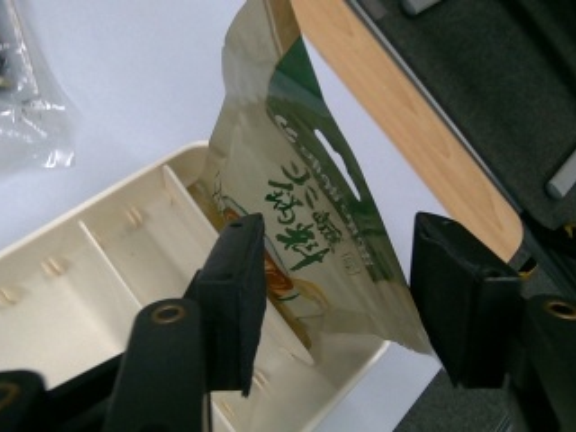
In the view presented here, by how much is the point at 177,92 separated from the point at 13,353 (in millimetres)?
185

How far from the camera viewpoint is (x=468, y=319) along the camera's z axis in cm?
7.1

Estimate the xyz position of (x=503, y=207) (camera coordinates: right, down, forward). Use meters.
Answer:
(0.205, -0.008, 0.363)

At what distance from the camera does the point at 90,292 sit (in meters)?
0.231

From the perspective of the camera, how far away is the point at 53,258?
21.5 centimetres

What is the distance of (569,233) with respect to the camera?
1220 mm

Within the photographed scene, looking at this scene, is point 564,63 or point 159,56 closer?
point 159,56

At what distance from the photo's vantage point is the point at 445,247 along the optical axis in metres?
0.081

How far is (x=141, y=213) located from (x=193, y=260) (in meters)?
0.043

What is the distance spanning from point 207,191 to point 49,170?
0.100 meters

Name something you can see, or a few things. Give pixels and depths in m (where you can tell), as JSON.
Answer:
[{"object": "tray", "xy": [60, 270], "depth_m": 0.223}, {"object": "green pouch", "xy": [312, 206]}]

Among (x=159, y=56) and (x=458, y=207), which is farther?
(x=458, y=207)

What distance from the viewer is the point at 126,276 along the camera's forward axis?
23.9cm

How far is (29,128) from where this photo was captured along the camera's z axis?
9.61 inches

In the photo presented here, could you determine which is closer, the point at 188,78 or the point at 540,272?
the point at 188,78

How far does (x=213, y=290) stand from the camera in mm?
70

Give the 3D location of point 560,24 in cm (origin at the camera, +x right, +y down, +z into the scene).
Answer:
(105.6, -74.4, 145.8)

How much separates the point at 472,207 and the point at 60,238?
1.052 feet
